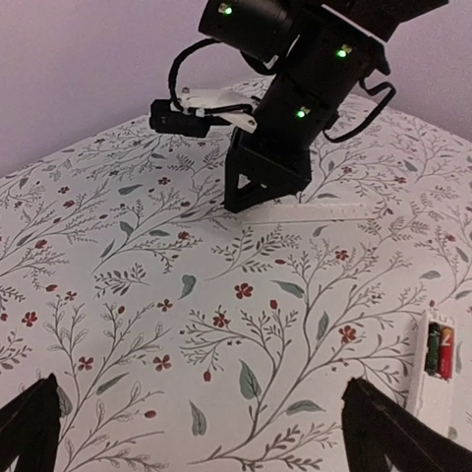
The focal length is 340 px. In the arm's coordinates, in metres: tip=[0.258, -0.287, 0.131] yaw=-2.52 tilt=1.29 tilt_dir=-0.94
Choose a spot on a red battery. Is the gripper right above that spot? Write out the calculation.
Red battery: pixel (445, 353)
Where the gripper would land: (214, 465)
Error right in the image ≈ 0.173 m
Error up in the image ≈ 0.047 m
Image right, in the arm's axes = (cos(yaw), sin(yaw)) = (cos(-2.52), sin(-2.52)) = (-0.813, -0.582)
Image up, in the arm's axes = (-sin(yaw), cos(yaw)) = (0.582, -0.813)
Move = error right · image right + error up · image up = 0.173 · (-0.813, -0.582) + 0.047 · (0.582, -0.813) = (-0.113, -0.139) m
Goal = tip + move = (0.258, -0.287) + (-0.113, -0.139) = (0.145, -0.426) m
Length of the move = √((-0.113)² + (-0.139)²) = 0.179 m
Lined up (within 0.02 m)? 0.179 ≥ 0.02, so no
